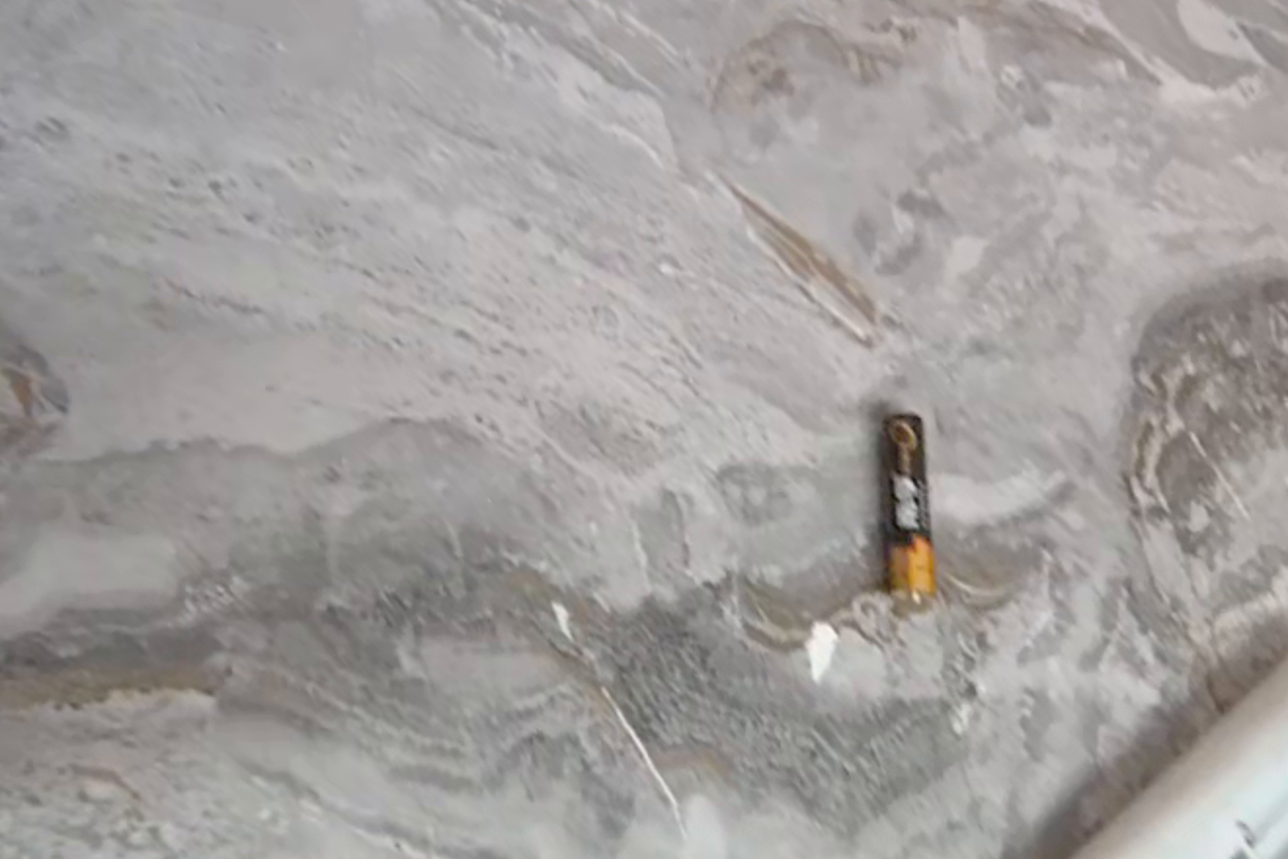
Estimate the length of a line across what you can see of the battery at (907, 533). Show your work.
Real size ≈ 4.3 cm
Opposite edges: (902, 410), (911, 600)
Size in the image = √((911 − 902)² + (600 − 410)²) = 190 px
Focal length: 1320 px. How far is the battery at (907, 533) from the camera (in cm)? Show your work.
Distance = focal length × real size / size in the image = 1320 × 4.3 / 190 = 29.9 cm
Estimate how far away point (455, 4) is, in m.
0.332
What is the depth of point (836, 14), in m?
0.373
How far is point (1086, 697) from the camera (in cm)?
32.1
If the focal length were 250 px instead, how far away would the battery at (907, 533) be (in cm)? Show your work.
Distance = focal length × real size / size in the image = 250 × 4.3 / 190 = 5.7 cm
